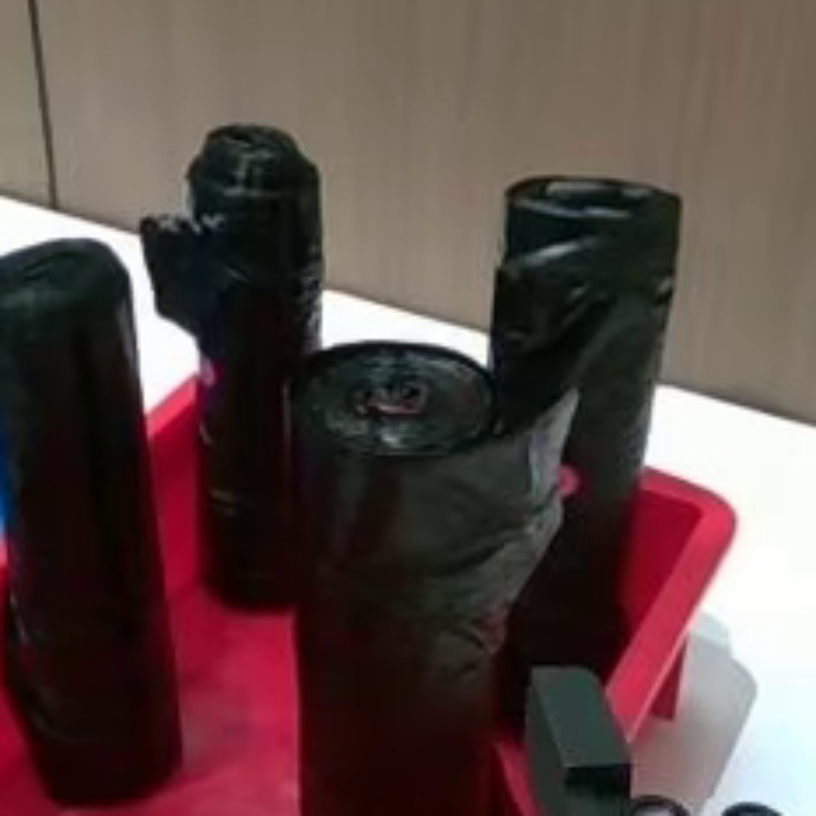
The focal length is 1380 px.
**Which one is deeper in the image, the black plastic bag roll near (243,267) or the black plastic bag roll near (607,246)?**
the black plastic bag roll near (243,267)

